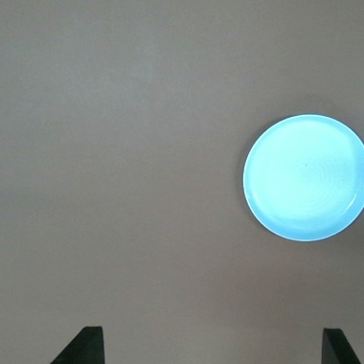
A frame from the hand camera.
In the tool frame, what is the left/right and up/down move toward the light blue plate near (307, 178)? right 0.115 meters; up 0.073 meters
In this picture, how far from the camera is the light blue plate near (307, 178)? approx. 0.551 meters
